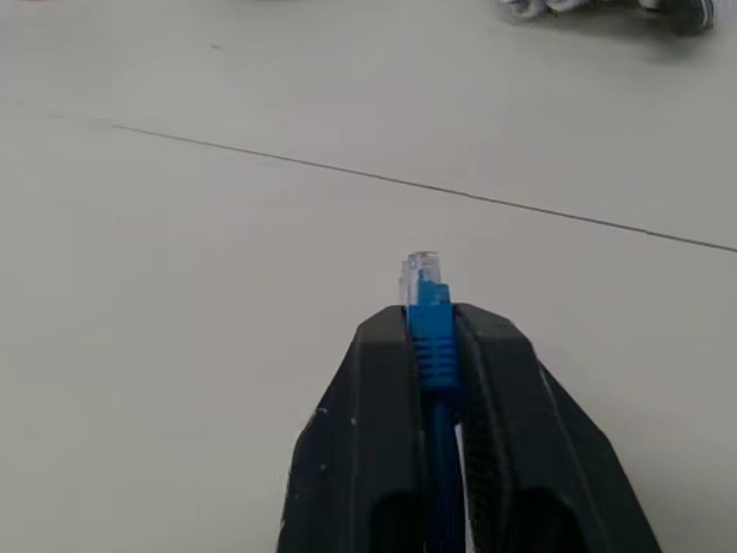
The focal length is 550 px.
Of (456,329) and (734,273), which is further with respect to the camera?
(734,273)

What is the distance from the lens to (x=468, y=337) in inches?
3.14

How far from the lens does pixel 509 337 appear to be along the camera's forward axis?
0.259ft

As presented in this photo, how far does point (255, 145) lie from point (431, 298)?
14.5cm

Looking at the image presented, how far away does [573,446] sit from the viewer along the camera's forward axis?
63 millimetres

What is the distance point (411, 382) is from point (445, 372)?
0.56 inches

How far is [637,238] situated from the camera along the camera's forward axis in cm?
17.4

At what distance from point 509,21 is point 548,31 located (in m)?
0.020

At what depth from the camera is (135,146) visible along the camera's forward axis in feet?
0.727

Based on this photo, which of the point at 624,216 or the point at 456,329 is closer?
the point at 456,329

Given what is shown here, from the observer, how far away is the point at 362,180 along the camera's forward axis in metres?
0.197

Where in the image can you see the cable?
[428, 344]

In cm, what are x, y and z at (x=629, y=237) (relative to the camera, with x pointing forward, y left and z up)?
(17.5, -8.4, 1.3)

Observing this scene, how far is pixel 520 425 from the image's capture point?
6.4cm

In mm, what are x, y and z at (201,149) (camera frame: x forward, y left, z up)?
(217, 66, 50)

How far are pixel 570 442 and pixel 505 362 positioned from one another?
0.013 metres

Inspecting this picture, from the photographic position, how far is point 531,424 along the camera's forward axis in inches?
2.51
